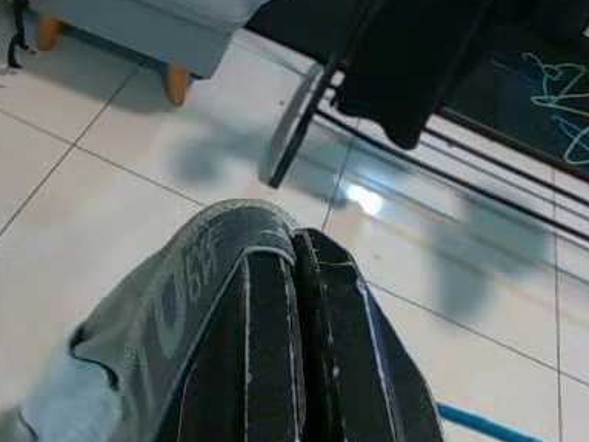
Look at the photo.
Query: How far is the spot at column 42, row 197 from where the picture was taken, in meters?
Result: The camera is 1.080 m from the spot at column 42, row 197.
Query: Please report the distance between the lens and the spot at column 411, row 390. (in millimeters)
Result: Estimated at 77 mm.
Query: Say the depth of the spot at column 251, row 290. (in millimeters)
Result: It's about 82 mm away.
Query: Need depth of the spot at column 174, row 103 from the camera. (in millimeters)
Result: 1302 mm from the camera.
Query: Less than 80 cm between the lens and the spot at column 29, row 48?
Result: No.
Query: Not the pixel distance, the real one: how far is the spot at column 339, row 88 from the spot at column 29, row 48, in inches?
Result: Straight line: 25.4 in.
